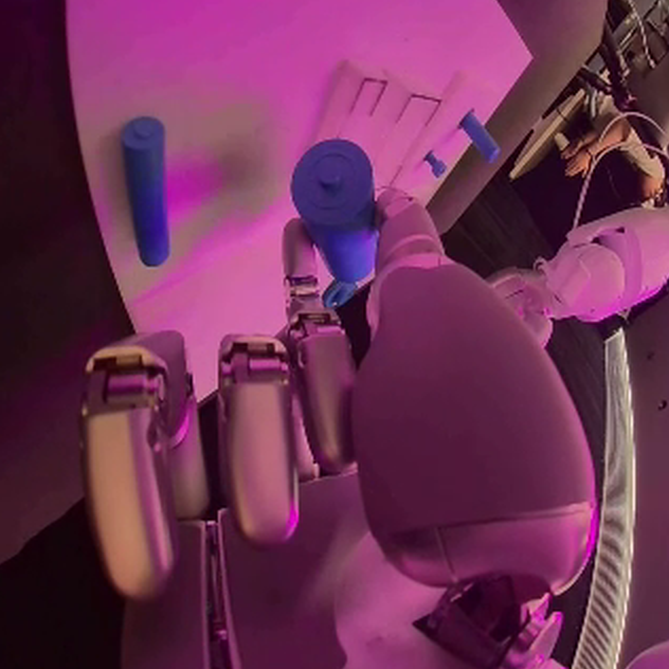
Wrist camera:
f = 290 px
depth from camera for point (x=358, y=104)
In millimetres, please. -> 120 mm
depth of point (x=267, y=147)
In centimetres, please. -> 12.3 cm
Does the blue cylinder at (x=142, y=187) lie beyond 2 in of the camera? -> yes
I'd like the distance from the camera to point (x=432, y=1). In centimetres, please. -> 10.0 cm
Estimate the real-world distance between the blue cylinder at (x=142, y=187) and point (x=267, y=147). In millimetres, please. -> 65 mm
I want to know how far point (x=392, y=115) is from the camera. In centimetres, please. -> 13.6 cm
